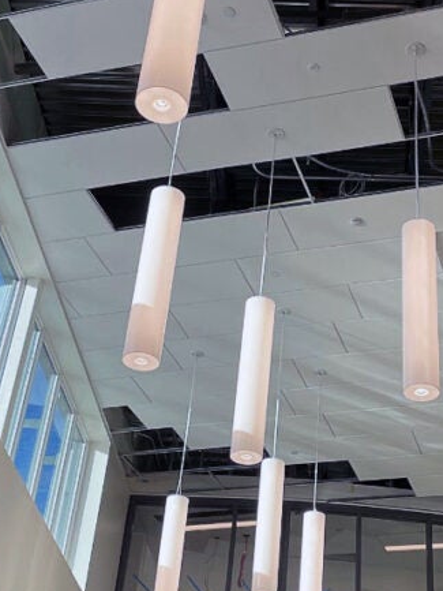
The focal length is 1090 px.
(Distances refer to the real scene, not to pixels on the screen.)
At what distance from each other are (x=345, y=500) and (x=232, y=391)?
4219 mm

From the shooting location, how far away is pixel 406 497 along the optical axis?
16788 millimetres

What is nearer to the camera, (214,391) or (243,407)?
(243,407)

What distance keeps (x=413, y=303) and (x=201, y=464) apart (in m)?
10.2

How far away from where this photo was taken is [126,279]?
11409mm

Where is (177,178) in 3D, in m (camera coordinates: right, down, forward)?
(-0.45, -1.22, 11.37)

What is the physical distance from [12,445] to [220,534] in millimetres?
5793

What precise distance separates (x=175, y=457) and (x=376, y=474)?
319 cm

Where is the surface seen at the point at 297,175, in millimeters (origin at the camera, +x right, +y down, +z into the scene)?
(734, -1150, 10426)

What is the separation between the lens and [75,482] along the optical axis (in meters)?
14.2

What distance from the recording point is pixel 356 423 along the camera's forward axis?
45.5ft

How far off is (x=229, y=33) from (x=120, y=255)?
3.25 metres

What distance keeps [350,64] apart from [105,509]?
8.35m

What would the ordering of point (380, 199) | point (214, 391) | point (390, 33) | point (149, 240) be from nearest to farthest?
1. point (149, 240)
2. point (390, 33)
3. point (380, 199)
4. point (214, 391)

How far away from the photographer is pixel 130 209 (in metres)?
11.7

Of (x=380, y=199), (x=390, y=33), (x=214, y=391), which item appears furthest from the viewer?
(x=214, y=391)

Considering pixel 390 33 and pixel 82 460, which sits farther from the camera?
pixel 82 460

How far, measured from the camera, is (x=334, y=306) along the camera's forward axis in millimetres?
11663

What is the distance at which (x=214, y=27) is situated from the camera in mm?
8417

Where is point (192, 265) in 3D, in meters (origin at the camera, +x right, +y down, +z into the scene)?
(-0.28, -0.31, 11.19)

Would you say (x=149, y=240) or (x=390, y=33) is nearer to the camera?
(x=149, y=240)

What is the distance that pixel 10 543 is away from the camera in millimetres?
10666

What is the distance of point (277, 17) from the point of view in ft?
27.3
